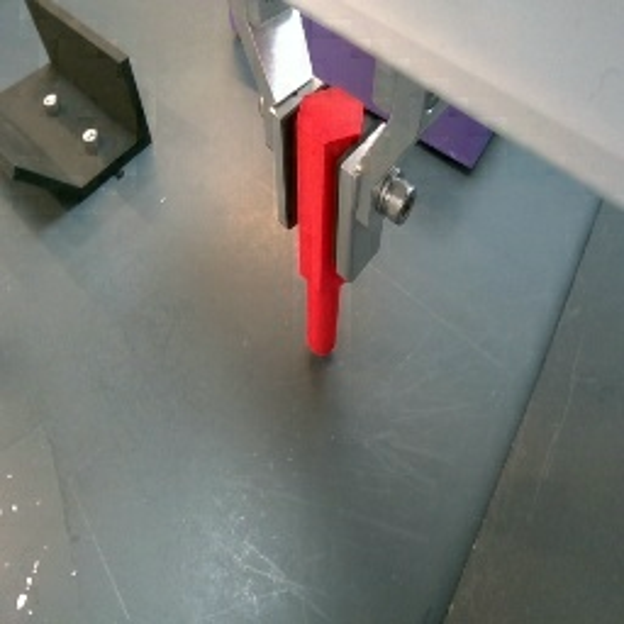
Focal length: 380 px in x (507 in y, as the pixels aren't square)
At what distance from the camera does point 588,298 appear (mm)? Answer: about 199 millimeters
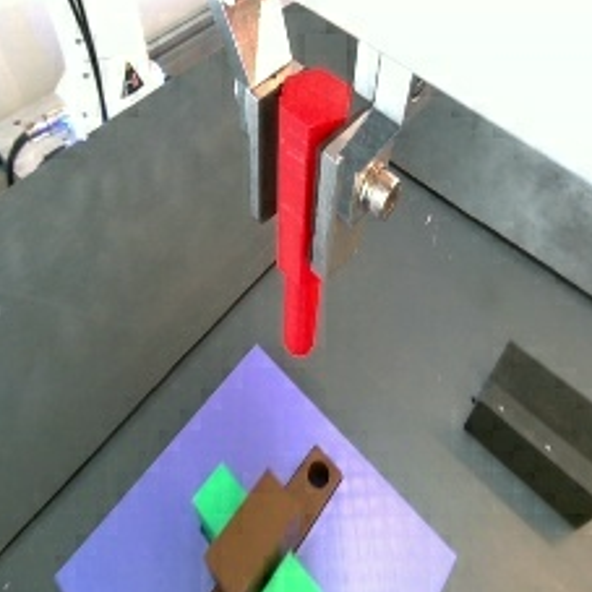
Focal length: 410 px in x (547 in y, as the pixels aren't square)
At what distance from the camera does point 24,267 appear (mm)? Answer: about 373 millimeters
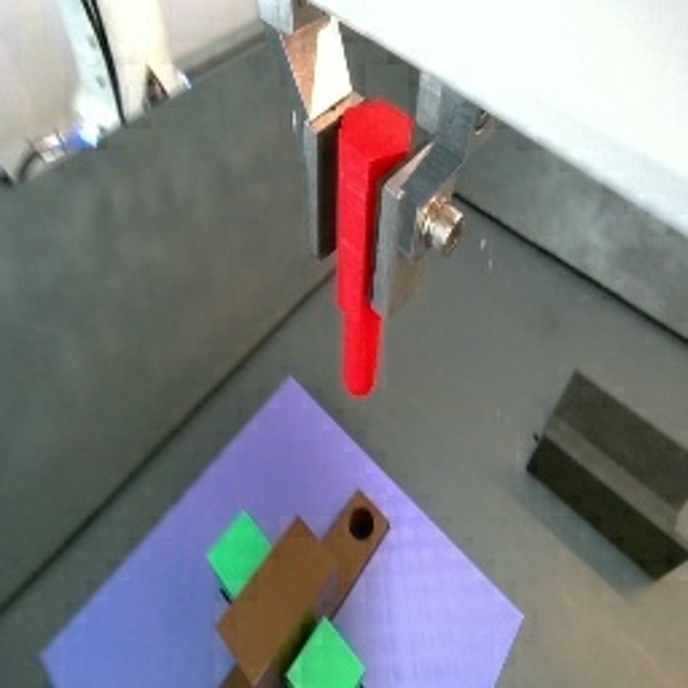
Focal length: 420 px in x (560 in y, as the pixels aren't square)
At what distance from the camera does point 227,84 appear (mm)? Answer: about 444 millimeters
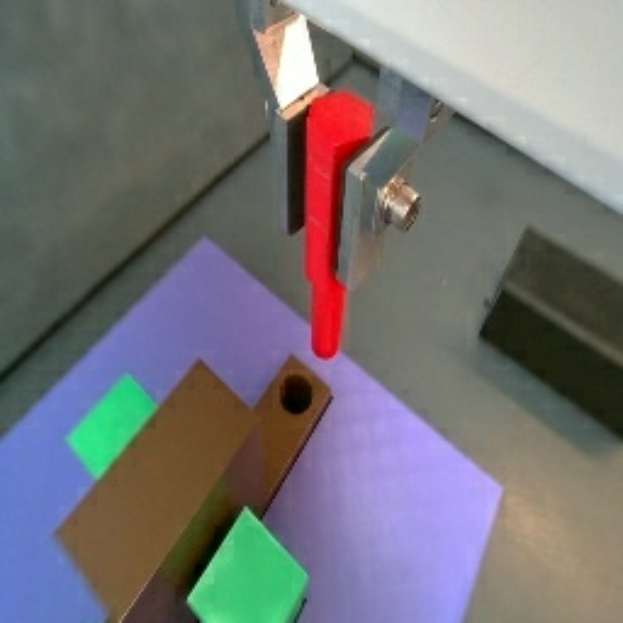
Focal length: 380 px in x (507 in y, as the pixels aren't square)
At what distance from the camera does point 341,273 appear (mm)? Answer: about 132 millimeters
